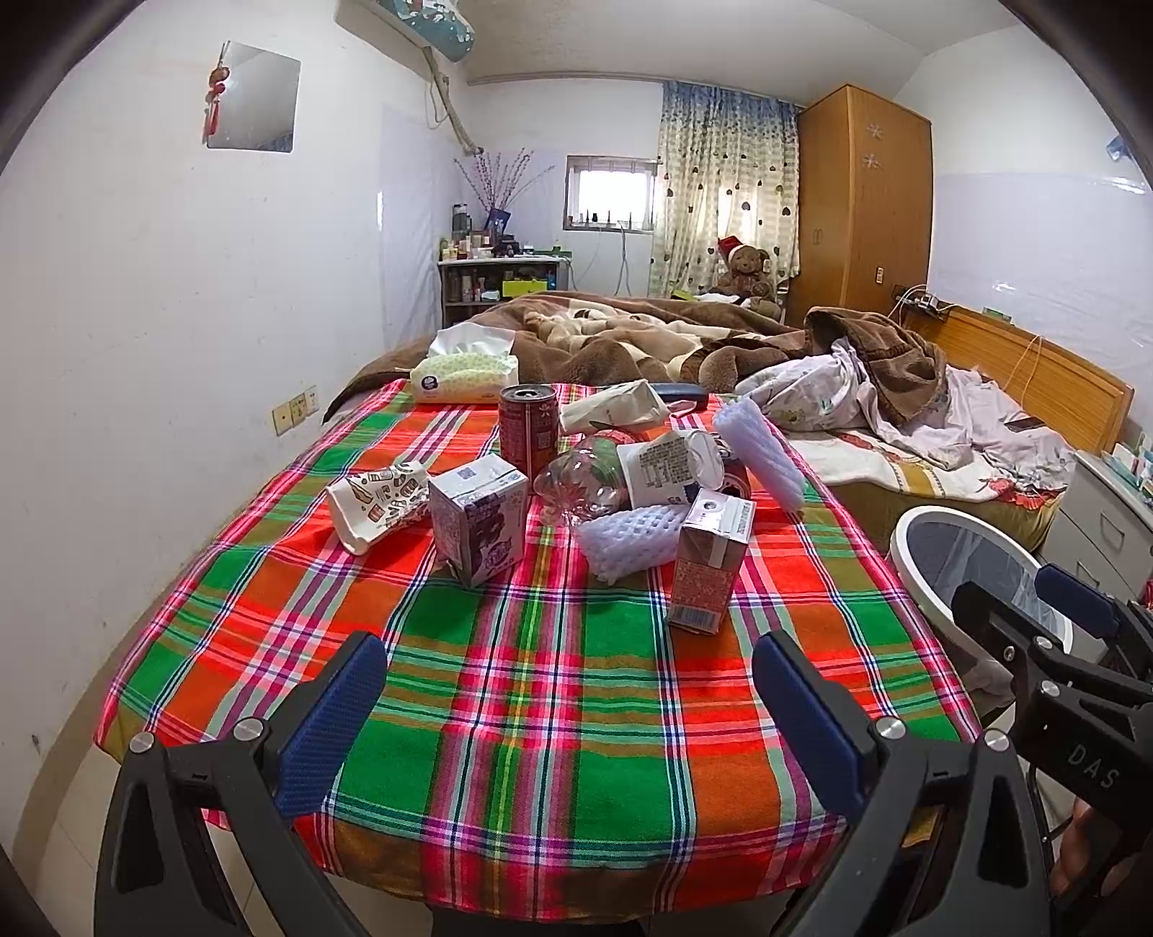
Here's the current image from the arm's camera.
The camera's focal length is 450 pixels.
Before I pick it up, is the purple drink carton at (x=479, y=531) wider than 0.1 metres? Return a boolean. false
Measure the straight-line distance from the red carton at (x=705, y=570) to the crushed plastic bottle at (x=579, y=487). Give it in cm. 11.7
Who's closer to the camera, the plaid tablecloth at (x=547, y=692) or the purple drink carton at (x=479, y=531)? plaid tablecloth
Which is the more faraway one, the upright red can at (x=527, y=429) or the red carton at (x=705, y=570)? upright red can
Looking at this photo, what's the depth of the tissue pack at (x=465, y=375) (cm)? 55.0
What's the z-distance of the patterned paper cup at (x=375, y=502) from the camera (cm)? 31.9
